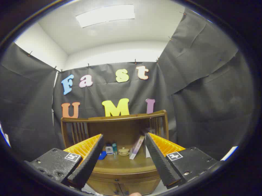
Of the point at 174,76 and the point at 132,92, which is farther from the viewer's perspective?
the point at 132,92

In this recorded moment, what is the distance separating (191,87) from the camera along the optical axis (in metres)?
0.76

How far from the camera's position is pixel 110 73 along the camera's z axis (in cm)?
134.1

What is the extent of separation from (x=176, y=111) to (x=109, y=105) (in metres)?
0.90

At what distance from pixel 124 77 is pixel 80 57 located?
177.2 centimetres

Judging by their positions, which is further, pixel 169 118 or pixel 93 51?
pixel 93 51

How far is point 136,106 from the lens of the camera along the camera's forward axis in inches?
46.61

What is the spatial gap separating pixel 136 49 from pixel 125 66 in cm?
101.3

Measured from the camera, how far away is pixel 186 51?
70.7cm

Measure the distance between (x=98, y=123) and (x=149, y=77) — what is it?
107.5cm

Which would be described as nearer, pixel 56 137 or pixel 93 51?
pixel 56 137

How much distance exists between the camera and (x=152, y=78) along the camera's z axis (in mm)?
1338

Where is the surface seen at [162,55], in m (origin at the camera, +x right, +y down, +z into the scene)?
(0.557, -0.843, 1.281)

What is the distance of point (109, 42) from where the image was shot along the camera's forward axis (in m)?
2.04

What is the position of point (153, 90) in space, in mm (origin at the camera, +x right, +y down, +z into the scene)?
(330, -122, 1272)

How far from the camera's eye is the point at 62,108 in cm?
99.7

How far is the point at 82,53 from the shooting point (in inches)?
80.53

